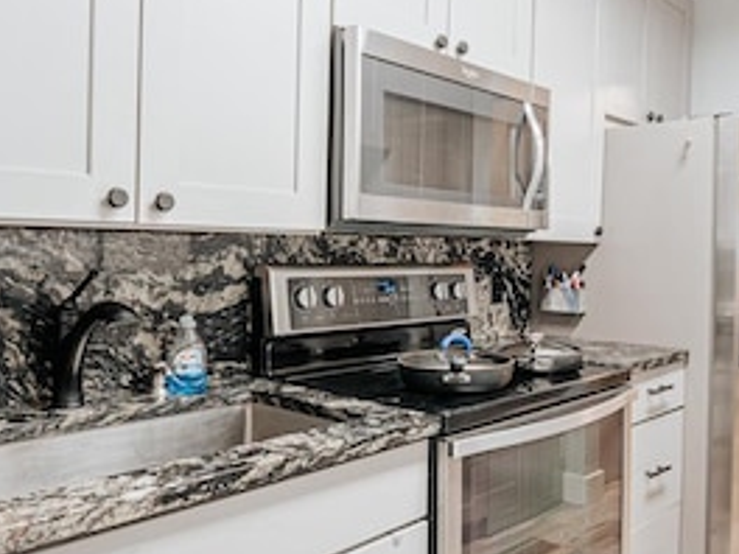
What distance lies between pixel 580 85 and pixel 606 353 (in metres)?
0.93

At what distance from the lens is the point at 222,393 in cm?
181

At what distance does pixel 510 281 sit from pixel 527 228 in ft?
1.98

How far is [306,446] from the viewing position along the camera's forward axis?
133 centimetres

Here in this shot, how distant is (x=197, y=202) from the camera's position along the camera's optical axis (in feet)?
5.17

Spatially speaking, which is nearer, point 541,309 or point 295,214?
point 295,214

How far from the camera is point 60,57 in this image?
1394 mm

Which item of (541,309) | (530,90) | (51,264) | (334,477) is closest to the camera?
(334,477)

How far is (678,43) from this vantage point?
3.14 m

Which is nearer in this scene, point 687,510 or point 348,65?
point 348,65

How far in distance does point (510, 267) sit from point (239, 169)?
4.68 feet

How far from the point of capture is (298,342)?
203 centimetres

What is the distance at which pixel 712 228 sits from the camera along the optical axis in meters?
2.28

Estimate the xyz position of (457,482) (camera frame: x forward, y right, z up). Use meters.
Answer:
(1.54, 0.19, -0.42)

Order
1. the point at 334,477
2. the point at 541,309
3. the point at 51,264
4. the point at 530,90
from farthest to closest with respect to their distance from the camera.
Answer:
the point at 541,309 > the point at 530,90 > the point at 51,264 > the point at 334,477

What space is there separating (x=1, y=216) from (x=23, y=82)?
0.74ft

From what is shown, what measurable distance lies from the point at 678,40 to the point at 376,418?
8.21ft

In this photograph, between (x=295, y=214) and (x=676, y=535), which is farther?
(x=676, y=535)

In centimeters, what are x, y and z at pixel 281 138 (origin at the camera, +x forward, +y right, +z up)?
(170, -18, 30)

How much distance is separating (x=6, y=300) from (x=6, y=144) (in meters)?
0.42

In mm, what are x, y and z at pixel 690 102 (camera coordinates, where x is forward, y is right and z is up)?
(3234, 1466, 797)

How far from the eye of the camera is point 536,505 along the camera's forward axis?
5.84 ft

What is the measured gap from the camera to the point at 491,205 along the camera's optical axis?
2.12m
